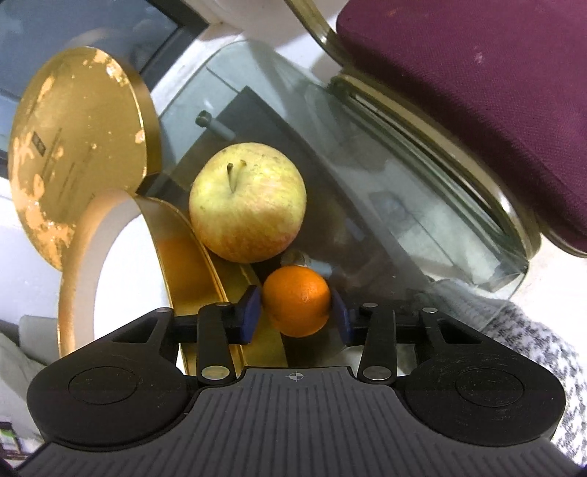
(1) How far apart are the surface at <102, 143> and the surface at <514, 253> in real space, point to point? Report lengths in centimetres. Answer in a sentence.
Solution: A straight line from the surface at <102, 143> to the surface at <514, 253> would be 43.7cm long.
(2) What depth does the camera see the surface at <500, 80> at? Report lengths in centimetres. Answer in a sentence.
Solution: From where the picture was taken, the surface at <500, 80> is about 13.3cm away.
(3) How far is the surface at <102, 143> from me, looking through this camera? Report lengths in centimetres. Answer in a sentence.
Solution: The distance between the lens and the surface at <102, 143> is 25.5cm.
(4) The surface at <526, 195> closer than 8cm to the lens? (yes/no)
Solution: no
